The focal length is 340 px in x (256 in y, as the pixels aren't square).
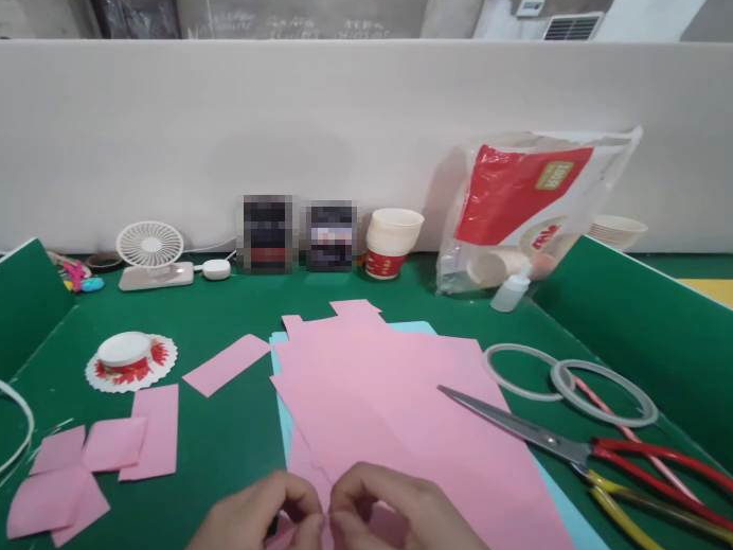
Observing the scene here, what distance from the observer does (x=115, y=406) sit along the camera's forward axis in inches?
12.23

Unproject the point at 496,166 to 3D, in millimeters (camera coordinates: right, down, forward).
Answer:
(146, -168, 433)

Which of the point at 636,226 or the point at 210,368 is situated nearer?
the point at 210,368

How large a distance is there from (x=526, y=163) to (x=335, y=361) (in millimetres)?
370

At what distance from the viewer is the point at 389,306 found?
1.727 feet

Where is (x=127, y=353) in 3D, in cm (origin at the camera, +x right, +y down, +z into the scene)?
(-25.8, 11.5, 33.1)

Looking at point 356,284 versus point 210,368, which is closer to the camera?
point 210,368

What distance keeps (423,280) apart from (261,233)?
0.29 m

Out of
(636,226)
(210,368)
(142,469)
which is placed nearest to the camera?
(142,469)

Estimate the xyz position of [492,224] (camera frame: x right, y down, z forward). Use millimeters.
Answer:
(155, -88, 484)

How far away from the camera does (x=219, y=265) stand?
52.6 centimetres

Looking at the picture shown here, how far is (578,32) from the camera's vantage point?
13.991ft

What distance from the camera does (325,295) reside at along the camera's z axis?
1.738 ft

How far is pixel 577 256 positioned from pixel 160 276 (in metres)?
0.59

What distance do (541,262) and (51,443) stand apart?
0.69 m

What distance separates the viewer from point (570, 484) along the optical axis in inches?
13.45

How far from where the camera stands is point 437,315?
527mm

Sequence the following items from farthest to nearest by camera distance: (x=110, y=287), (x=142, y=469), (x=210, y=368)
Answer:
(x=110, y=287) > (x=210, y=368) > (x=142, y=469)

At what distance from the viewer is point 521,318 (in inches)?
21.85

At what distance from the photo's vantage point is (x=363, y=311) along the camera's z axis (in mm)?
507

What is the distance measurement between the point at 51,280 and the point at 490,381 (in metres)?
0.56

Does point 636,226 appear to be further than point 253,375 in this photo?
Yes

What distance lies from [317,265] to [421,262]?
18.9cm
